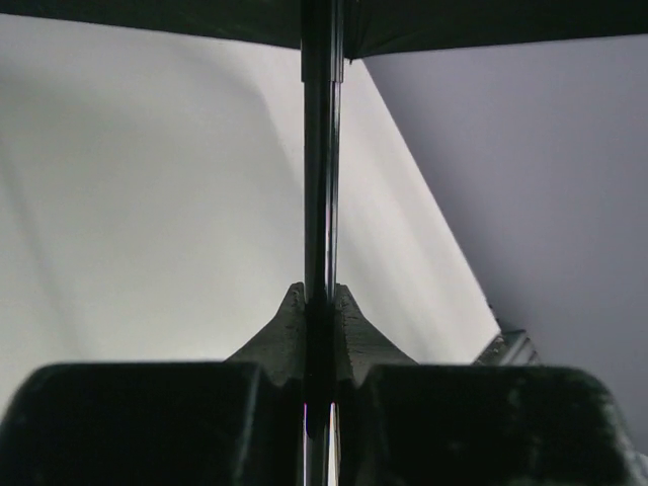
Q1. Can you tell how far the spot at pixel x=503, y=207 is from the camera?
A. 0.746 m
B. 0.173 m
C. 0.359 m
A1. A

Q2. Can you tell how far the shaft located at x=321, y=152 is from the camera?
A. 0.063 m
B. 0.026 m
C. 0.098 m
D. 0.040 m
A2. C

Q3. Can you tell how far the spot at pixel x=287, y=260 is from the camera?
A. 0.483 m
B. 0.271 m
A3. A

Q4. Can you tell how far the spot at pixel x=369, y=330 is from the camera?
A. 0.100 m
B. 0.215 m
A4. A

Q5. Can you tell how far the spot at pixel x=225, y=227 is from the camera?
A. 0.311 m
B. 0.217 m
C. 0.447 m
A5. C

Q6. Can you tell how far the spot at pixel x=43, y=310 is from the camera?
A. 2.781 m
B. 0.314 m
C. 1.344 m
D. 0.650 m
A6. B

